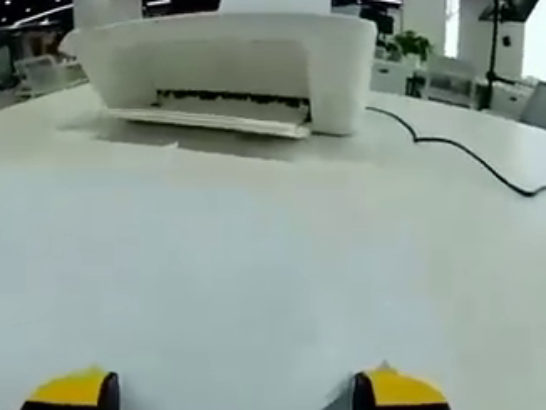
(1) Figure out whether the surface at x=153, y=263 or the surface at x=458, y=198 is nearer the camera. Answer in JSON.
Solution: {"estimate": "surface at x=153, y=263"}
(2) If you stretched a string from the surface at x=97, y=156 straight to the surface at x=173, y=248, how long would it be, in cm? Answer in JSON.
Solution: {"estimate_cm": 21.0}
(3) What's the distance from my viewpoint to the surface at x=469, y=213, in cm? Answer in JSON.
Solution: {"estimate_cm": 25.9}
